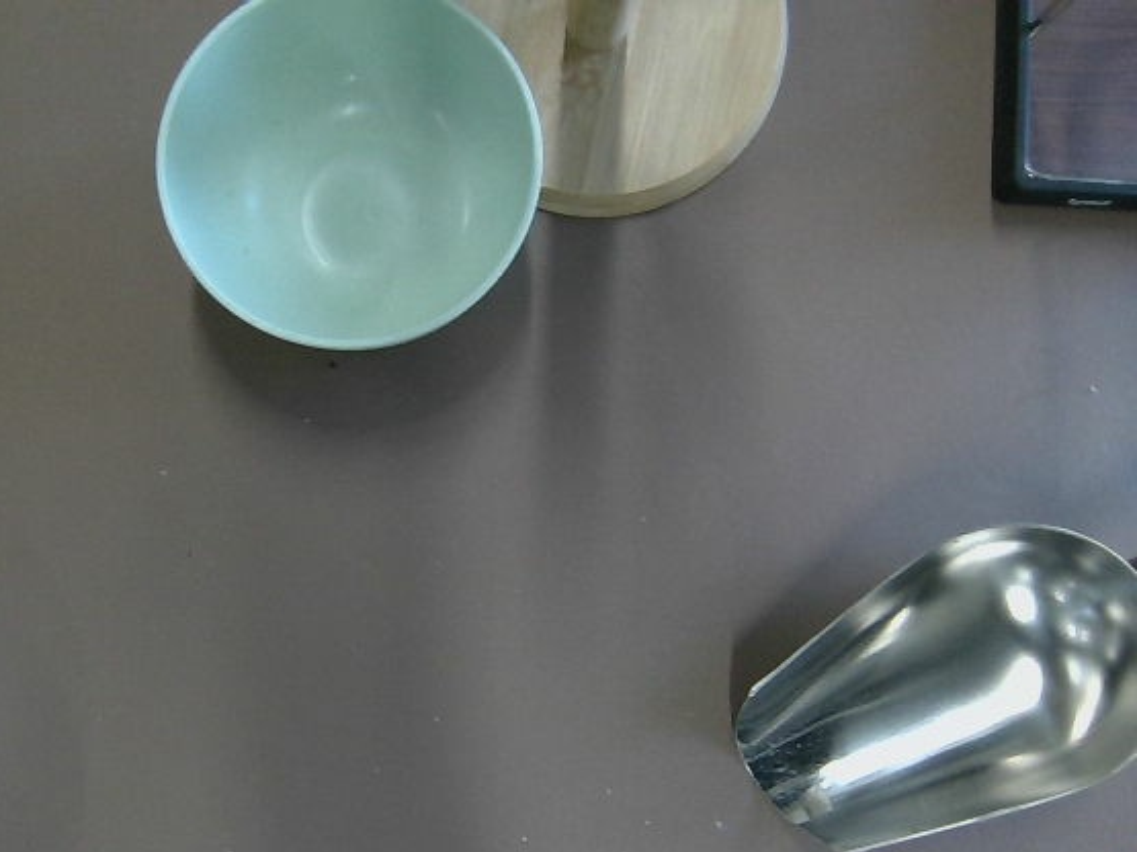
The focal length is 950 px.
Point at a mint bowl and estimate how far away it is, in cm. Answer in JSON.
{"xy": [351, 162], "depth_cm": 37.5}
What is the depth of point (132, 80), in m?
0.393
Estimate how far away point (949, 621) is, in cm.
34.1
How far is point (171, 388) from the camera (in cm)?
38.3
